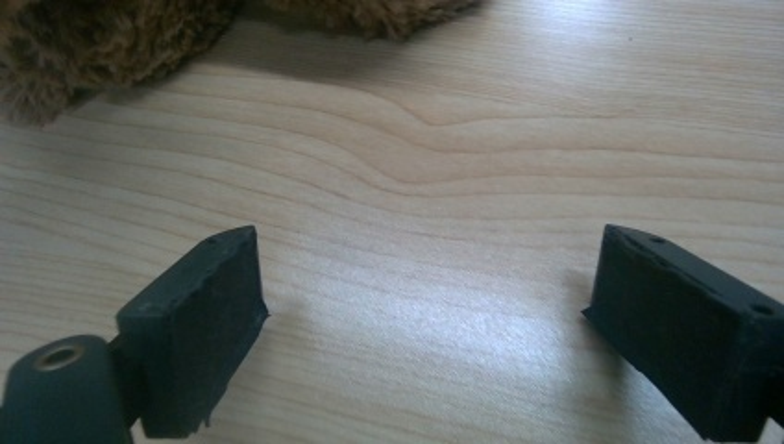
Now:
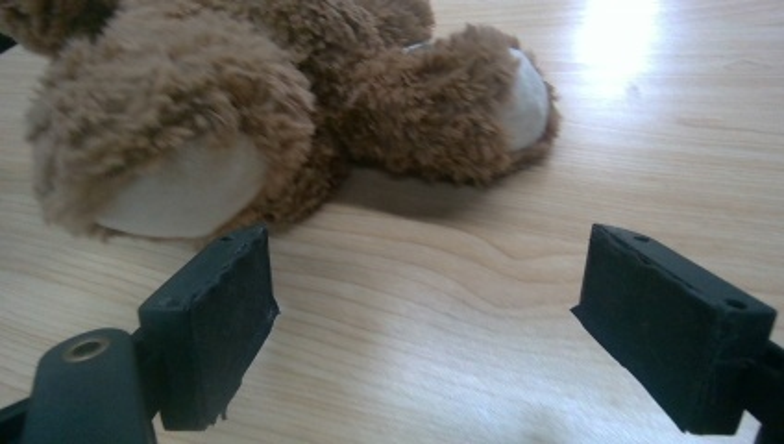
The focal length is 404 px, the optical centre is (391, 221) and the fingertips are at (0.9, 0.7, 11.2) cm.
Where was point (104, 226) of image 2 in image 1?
out of view
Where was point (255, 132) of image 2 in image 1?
out of view
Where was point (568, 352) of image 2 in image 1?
[485, 235]
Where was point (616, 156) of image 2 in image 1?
[573, 4]
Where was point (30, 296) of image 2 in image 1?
out of view
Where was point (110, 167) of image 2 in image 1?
out of view
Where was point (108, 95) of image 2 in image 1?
out of view
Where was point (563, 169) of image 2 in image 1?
[503, 19]
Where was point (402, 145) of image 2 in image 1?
out of view
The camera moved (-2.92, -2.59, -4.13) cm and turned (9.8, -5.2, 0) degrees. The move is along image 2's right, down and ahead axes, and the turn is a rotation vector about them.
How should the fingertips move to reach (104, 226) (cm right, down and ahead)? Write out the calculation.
Same point in image 1: out of view, so can't triangulate
Depth ≈ 15.1 cm
Right of the camera = (x - centre x) * depth / focal length = (104 - 391) * 15.1 / 404 = -10.7 cm
Down from the camera = (y - centre y) * depth / focal length = (226 - 221) * 15.1 / 404 = 0.2 cm
Offset = (right, down, depth) - fingertips = (-10.7, 0.2, 15.1) - (0.9, 0.7, 11.2) = (-11.6, -0.5, 3.9) cm
Would closing now pinch that exact spot? no
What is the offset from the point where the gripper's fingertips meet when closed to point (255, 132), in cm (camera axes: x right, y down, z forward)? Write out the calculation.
Same point in image 1: out of view, so can't triangulate
Depth ≈ 14.8 cm
Right of the camera = (x - centre x) * depth / focal length = (255 - 391) * 14.8 / 404 = -5.0 cm
Down from the camera = (y - centre y) * depth / focal length = (132 - 221) * 14.8 / 404 = -3.3 cm
Offset = (right, down, depth) - fingertips = (-5.0, -3.3, 14.8) - (0.9, 0.7, 11.2) = (-5.9, -4.0, 3.6) cm
Would closing now pinch that exact spot? no
